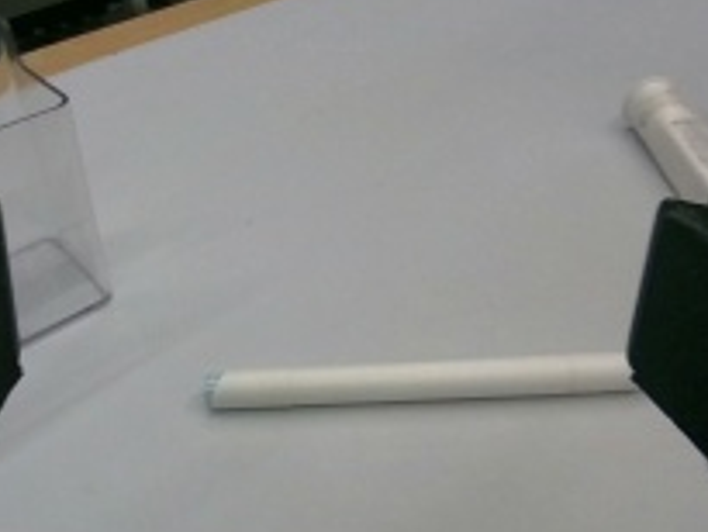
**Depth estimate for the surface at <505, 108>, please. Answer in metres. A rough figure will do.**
0.42 m.

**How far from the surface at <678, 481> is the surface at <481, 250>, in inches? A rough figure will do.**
5 in.

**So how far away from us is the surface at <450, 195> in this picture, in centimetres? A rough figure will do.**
35 cm.

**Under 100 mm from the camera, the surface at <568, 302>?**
No.

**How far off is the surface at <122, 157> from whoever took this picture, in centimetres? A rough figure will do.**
38 cm.

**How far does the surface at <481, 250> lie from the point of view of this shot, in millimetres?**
320 mm.

